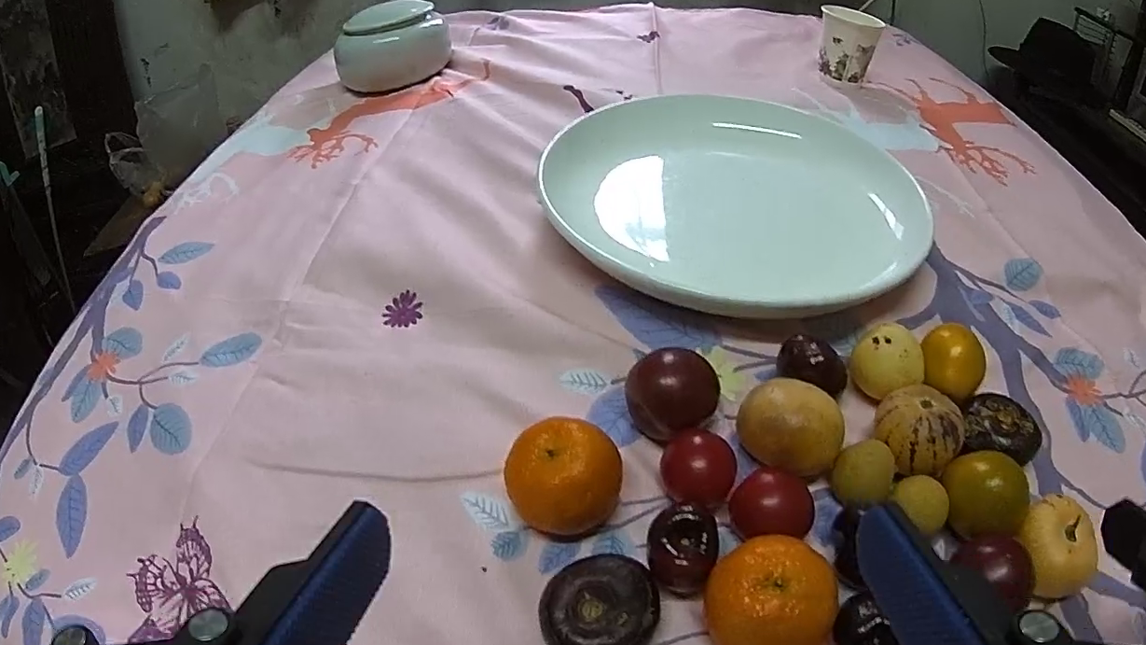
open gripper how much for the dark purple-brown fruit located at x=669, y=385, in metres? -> 0.038 m
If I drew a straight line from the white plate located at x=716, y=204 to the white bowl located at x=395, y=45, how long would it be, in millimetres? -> 408 mm
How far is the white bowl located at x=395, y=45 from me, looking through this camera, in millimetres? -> 521 mm
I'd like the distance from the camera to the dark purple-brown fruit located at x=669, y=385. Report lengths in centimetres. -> 22.8 cm
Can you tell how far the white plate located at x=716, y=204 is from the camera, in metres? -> 0.370 m
